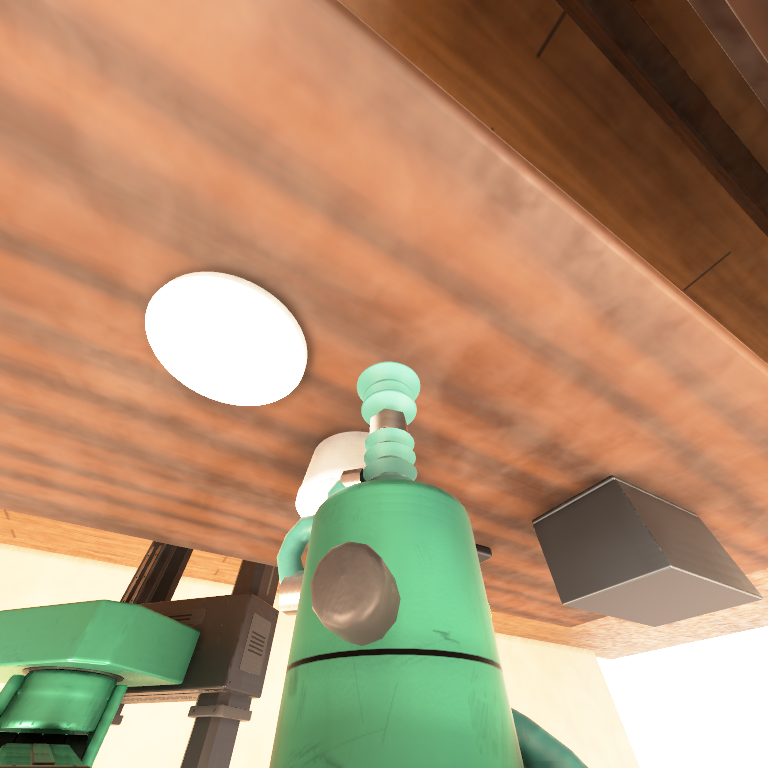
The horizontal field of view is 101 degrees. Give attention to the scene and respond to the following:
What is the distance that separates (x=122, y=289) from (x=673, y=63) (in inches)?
34.30

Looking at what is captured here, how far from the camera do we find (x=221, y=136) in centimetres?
16.5

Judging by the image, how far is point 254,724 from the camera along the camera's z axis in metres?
2.199

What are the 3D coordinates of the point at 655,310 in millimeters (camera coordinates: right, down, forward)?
(195, -53, 228)

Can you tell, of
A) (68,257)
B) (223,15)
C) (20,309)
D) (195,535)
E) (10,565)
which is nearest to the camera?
(223,15)

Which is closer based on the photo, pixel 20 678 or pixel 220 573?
pixel 20 678

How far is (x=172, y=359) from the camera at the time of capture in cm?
24.6

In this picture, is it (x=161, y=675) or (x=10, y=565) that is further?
(x=10, y=565)

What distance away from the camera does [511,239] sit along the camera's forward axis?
0.647 ft

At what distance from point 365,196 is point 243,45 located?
80mm

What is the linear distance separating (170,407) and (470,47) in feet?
3.041

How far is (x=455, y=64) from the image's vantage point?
70.1 centimetres

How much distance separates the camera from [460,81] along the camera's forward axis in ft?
2.357

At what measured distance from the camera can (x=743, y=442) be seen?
1.050 feet

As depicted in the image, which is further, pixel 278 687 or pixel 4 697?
pixel 278 687

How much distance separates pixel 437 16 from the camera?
0.656 metres

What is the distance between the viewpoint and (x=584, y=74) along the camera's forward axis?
71.1 cm

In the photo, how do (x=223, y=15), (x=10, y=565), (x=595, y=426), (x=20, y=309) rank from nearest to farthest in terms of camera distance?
(x=223, y=15) < (x=20, y=309) < (x=595, y=426) < (x=10, y=565)

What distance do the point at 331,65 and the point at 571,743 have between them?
17.117 feet

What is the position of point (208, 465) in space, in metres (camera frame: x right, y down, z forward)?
(-0.190, 0.088, 0.343)

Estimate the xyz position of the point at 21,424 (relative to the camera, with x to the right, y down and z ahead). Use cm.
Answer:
(-34.5, 3.9, 30.2)

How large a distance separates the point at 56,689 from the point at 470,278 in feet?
2.978

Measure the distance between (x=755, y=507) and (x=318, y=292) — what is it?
23.07 inches
